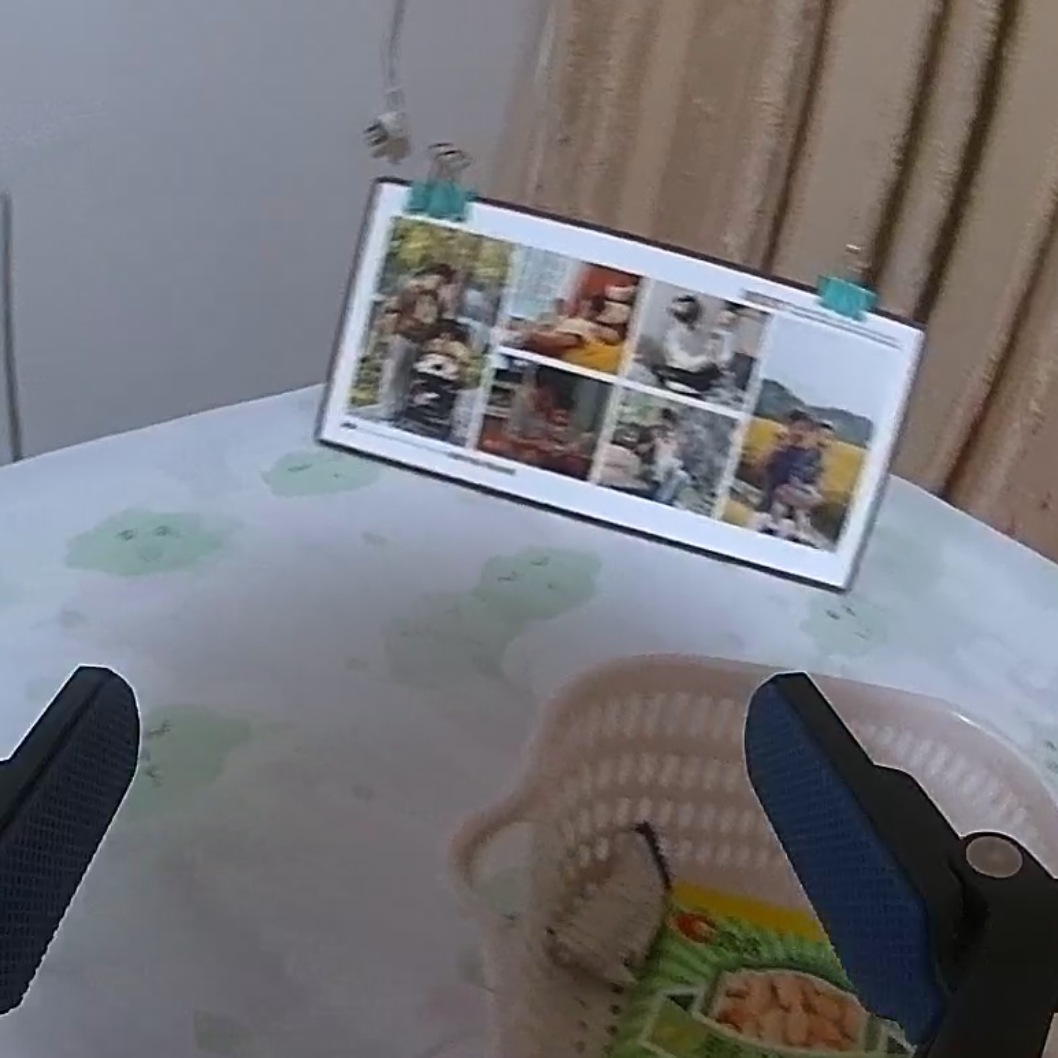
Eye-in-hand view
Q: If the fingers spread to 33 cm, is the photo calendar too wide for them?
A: no
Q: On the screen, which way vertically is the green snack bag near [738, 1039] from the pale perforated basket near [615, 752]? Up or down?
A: down
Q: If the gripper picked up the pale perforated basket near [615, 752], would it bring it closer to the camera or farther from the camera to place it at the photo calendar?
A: farther
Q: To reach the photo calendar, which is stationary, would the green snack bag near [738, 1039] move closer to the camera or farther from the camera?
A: farther
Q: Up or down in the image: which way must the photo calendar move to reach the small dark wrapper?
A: down
